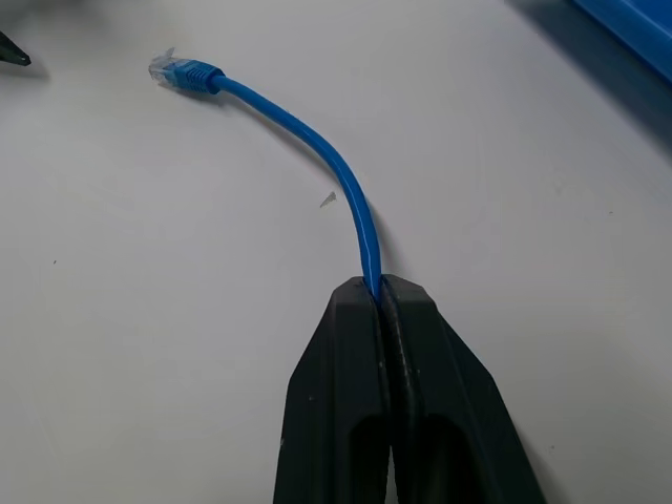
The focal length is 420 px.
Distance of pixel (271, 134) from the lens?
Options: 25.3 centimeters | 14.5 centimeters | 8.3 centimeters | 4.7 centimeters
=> 14.5 centimeters
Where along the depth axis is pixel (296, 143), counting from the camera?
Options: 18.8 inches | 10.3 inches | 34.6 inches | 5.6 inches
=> 5.6 inches
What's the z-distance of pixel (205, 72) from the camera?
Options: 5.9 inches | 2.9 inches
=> 5.9 inches
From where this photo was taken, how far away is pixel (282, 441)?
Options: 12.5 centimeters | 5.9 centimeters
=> 5.9 centimeters
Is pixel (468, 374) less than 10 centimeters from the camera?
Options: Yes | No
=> Yes
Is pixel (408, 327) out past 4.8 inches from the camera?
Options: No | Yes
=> No
